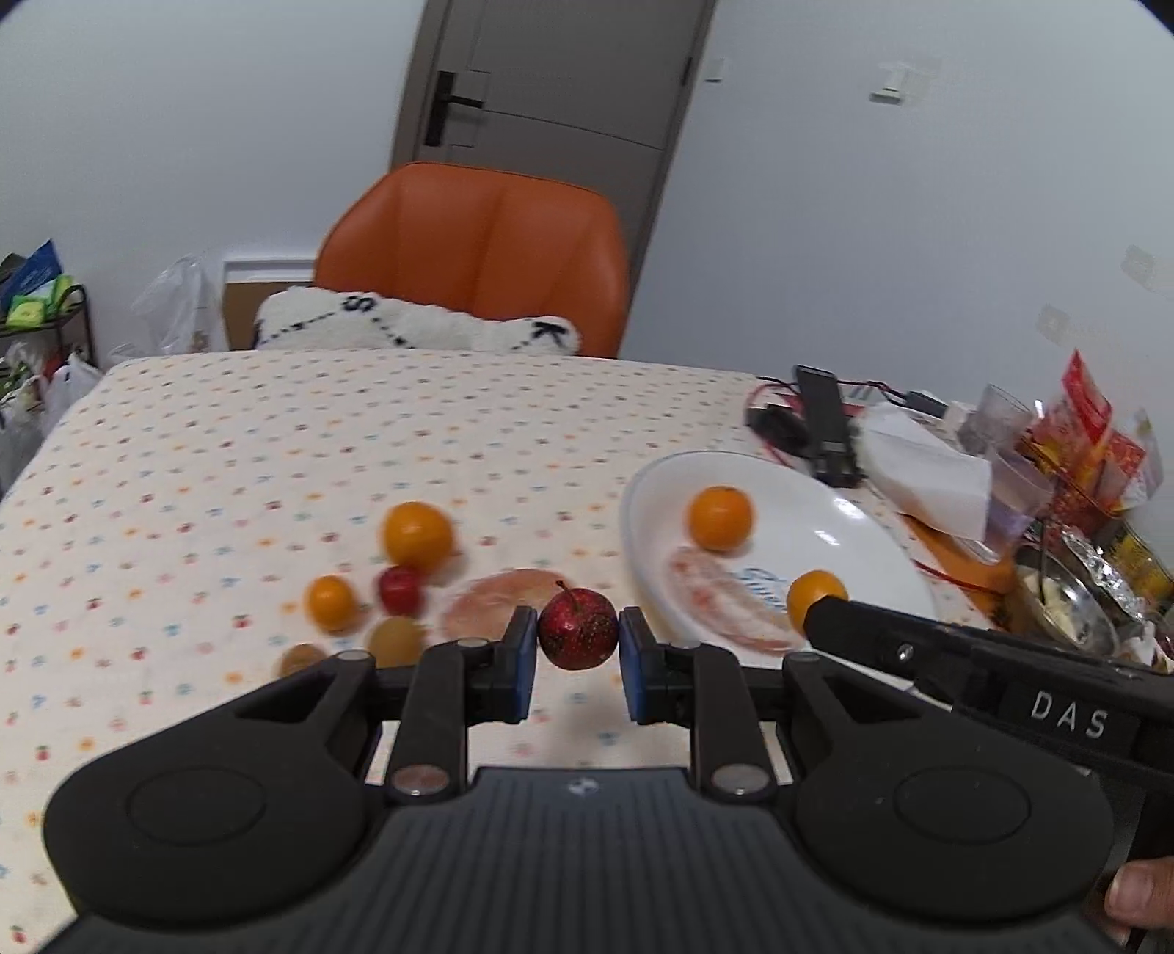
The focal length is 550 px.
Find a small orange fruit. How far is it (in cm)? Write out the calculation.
Location: (719, 511)
Opposite edges: (720, 486), (720, 552)
Apparent span = 552 - 486 = 66 px
True span ≈ 3.9 cm
Depth = focal length * true span / apparent span = 550 * 3.9 / 66 = 32.5 cm
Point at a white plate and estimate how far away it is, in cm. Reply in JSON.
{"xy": [805, 528], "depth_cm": 35.7}
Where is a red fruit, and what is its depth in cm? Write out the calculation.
Location: (577, 624)
Opposite edges: (567, 669), (589, 590)
Apparent span = sqrt((589 - 567)^2 + (669 - 590)^2) = 82 px
True span ≈ 2.4 cm
Depth = focal length * true span / apparent span = 550 * 2.4 / 82 = 16.1 cm
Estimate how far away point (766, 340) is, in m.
1.26
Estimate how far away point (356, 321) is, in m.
0.67
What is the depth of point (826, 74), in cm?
92.6
